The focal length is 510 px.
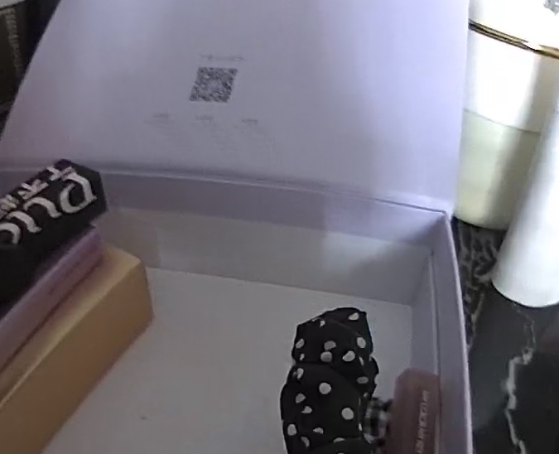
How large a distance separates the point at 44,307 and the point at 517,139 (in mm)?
233

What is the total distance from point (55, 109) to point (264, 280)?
0.452 feet

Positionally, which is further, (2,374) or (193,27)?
(193,27)

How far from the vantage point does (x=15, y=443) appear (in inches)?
6.05

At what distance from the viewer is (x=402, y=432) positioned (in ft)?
0.471

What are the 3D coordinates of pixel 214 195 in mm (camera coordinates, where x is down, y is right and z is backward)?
(-14, -28, -222)

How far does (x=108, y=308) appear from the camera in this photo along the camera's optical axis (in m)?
0.192

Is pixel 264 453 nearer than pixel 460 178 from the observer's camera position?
Yes

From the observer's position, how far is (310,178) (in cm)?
21.2

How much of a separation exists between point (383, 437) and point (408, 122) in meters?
0.133

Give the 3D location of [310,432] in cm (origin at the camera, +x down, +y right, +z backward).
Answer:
(4.9, 0.7, -11.4)

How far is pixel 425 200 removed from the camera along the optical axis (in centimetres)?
20.5

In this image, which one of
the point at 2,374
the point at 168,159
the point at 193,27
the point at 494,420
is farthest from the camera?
the point at 193,27

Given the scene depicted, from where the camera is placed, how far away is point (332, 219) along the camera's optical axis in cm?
21.7

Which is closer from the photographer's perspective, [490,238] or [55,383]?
[55,383]

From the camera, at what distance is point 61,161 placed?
0.194 metres

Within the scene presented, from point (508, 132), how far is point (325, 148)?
0.104m

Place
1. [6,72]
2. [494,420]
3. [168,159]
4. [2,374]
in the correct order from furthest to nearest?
[6,72] → [168,159] → [494,420] → [2,374]

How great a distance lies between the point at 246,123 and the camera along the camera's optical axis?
22.1 cm

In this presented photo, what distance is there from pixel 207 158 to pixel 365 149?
67mm

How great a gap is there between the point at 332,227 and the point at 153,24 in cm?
14.1

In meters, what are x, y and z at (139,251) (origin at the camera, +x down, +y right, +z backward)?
(0.010, -0.069, -0.248)

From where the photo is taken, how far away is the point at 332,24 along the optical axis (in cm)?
23.3
